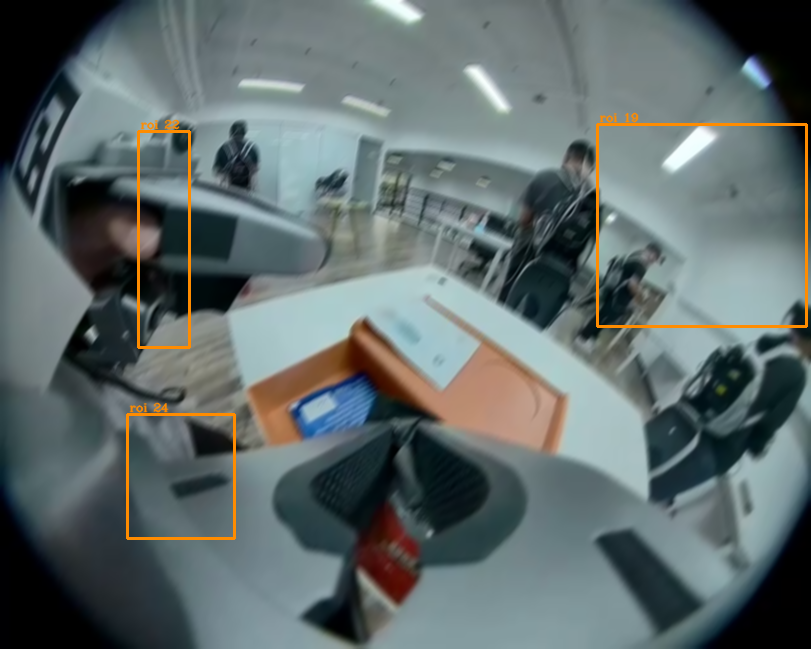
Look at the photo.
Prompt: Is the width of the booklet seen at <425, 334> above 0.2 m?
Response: No.

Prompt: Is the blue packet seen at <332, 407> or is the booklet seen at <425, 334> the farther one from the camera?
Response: booklet

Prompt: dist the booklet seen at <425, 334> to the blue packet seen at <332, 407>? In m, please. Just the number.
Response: 0.131

